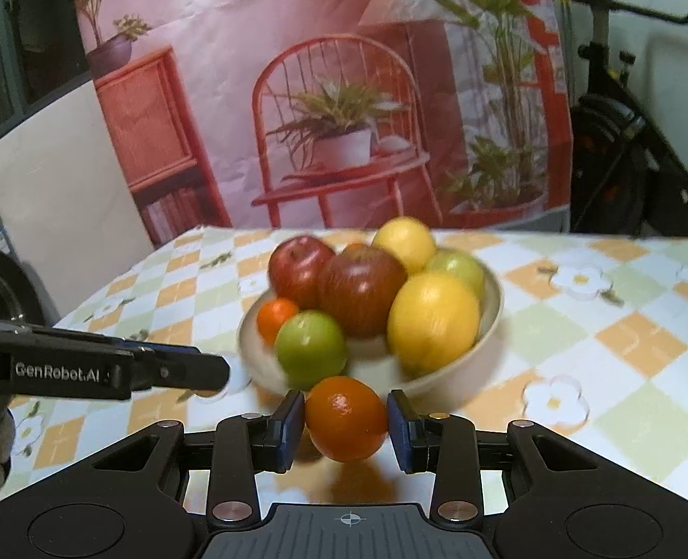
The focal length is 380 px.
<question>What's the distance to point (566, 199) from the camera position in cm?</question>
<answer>108.1</answer>
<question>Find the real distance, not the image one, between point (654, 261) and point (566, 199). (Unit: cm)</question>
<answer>95.0</answer>
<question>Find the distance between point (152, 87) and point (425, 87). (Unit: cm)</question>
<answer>65.5</answer>
